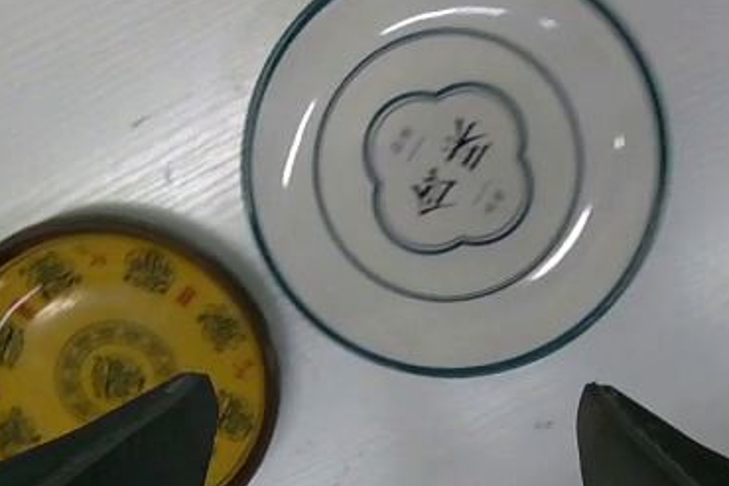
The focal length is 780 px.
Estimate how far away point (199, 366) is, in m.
0.353
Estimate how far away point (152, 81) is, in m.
0.327
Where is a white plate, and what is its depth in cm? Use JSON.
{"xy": [454, 156], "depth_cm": 33.7}
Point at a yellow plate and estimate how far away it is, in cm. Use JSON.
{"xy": [87, 307], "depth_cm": 34.1}
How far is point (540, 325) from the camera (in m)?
0.350
